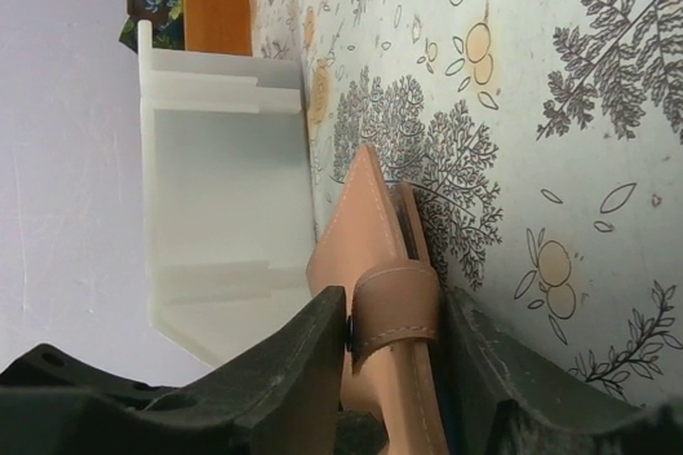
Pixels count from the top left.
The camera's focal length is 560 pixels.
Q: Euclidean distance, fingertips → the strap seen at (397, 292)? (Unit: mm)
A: I estimate 12 millimetres.
